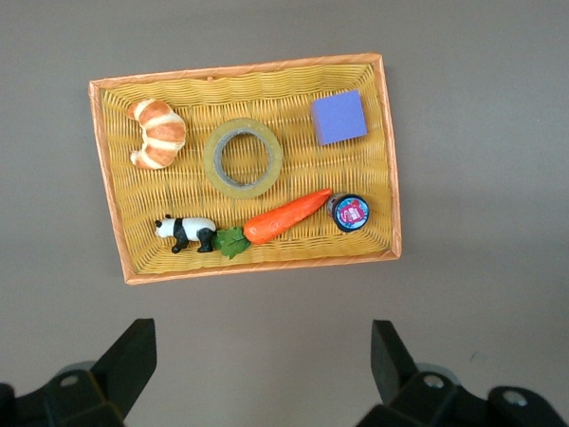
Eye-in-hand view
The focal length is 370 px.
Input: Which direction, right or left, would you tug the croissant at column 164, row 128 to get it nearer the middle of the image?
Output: right
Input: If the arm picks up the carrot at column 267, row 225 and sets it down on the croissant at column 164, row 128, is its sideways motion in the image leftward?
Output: yes
